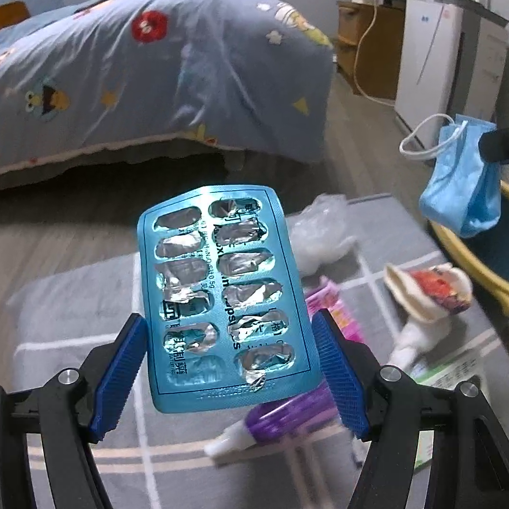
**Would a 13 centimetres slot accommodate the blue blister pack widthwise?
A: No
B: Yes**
B

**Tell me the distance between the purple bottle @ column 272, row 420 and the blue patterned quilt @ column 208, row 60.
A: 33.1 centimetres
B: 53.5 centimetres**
B

